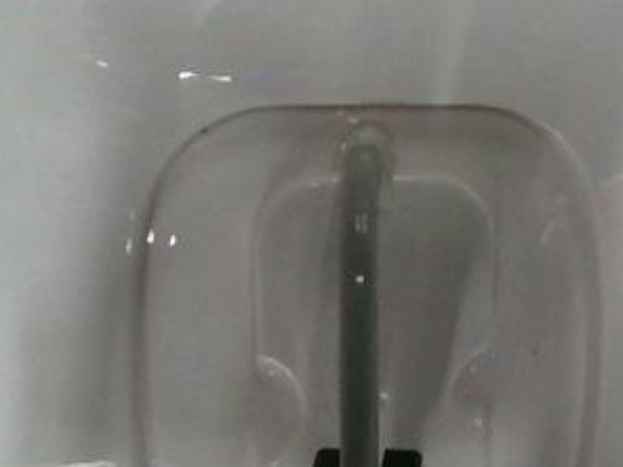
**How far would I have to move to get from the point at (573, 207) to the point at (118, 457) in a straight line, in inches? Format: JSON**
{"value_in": 5.0}

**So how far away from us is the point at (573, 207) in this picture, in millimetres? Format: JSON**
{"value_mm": 200}

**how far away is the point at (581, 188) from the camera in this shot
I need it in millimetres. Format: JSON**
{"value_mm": 199}

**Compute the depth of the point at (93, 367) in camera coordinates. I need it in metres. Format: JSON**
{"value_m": 0.201}

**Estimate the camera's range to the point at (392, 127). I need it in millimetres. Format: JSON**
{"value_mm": 197}

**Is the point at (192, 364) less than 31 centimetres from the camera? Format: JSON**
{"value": true}

